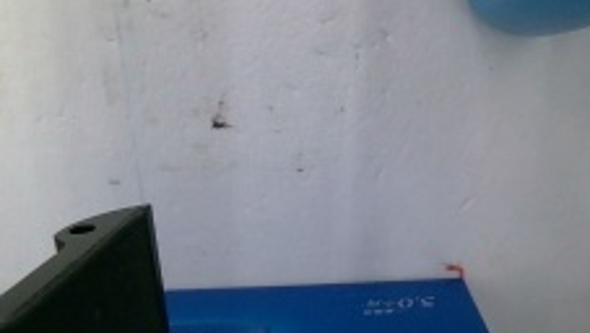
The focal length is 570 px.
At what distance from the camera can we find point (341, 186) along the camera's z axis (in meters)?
0.272

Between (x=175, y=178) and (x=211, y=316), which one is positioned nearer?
(x=211, y=316)

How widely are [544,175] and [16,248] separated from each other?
25.9cm

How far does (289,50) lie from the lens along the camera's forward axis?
26.4cm

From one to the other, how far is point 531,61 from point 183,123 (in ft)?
0.538

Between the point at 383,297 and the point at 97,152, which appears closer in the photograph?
the point at 383,297

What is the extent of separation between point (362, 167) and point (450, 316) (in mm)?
82

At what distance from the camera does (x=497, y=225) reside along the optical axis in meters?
0.268

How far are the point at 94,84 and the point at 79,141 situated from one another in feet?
0.091

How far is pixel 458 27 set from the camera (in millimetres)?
255

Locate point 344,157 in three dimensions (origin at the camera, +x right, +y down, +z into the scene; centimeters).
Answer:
(2.4, -0.4, 27.0)

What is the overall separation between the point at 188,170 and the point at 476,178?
138mm

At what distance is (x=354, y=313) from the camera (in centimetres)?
24.3

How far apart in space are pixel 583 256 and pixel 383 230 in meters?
0.104

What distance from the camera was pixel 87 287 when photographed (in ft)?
0.262

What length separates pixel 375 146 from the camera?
0.267 m

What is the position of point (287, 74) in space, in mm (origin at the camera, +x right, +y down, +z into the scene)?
(-3, -42, 266)

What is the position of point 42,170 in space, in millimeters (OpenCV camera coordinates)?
(-116, 3, 284)

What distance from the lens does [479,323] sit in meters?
0.220

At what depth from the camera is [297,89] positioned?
0.875 ft
